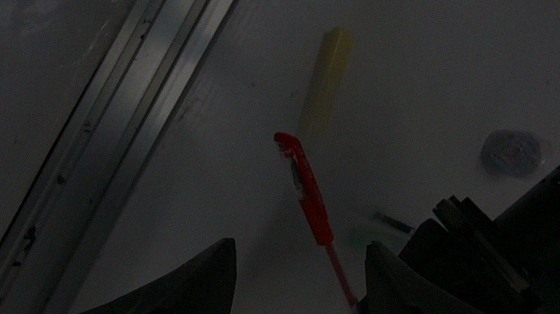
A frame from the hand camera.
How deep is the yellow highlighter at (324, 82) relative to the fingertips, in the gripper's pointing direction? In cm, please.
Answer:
24.6 centimetres.
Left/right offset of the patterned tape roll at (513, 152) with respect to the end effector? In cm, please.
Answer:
Right by 23.5 centimetres.
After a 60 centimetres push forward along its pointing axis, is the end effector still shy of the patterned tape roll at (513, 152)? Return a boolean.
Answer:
False
